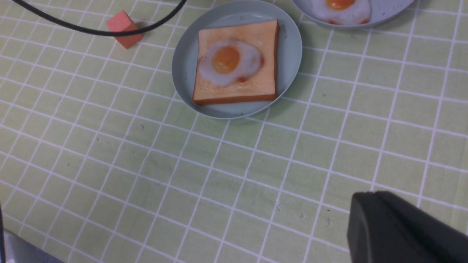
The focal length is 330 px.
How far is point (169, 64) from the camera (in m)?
0.506
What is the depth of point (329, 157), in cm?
39.4
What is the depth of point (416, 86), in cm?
39.6
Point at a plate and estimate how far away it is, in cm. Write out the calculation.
Location: (229, 15)
Endpoints: (172, 66), (301, 53)
Apparent size = sqrt((301 - 172)**2 + (66 - 53)**2) = 130 px
True size ~ 18.4 cm
Depth = focal length * true size / apparent size = 330 * 18.4 / 130 = 46.7 cm
